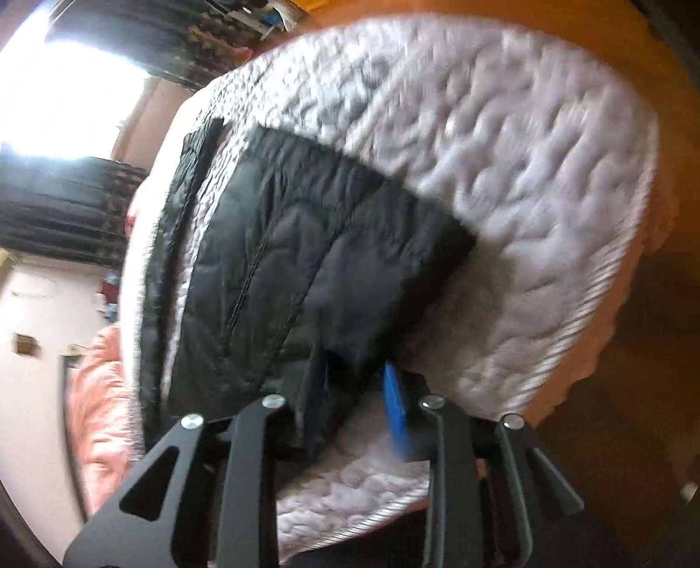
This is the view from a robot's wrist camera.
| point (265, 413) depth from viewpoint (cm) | 7.1 |
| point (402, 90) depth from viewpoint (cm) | 13.5 |
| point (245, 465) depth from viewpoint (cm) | 5.1 |
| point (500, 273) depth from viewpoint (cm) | 10.4 |
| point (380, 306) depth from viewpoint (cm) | 11.6 |
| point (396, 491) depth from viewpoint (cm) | 12.3 |
